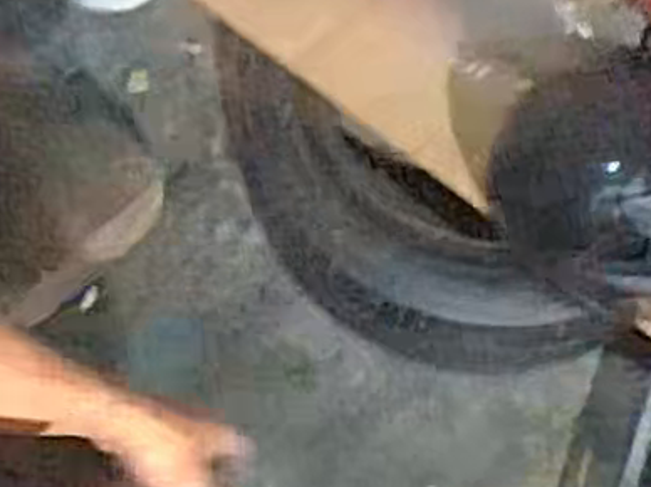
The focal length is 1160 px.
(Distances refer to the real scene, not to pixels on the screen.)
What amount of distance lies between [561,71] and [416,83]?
0.205 metres

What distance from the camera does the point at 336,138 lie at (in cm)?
155.4

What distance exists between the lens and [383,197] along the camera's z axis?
4.942 ft

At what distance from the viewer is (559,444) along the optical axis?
1.493 meters

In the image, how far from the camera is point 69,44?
1.668 metres

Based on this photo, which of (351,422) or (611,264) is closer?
(611,264)

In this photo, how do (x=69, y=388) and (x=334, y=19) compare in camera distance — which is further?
(x=334, y=19)

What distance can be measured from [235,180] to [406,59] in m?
0.299

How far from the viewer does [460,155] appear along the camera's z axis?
144.1cm

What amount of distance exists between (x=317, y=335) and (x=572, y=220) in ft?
1.469

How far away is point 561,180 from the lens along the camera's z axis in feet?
4.188

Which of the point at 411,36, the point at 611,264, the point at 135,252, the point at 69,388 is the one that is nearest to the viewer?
the point at 69,388

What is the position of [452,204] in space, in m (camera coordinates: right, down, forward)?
(0.159, -0.049, 1.451)

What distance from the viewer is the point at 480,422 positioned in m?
1.516

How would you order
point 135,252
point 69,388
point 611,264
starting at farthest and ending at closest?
point 135,252, point 611,264, point 69,388

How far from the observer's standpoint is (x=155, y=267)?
5.248 feet

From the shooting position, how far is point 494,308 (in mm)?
1346

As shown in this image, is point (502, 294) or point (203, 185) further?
point (203, 185)

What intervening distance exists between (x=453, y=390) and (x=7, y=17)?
815 mm

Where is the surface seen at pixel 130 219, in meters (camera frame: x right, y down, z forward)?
(-0.259, -0.033, 1.540)

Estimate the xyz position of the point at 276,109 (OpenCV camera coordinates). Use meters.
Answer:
(-0.068, -0.184, 1.589)

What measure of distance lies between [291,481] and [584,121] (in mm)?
598

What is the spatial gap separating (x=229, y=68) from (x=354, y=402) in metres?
0.491
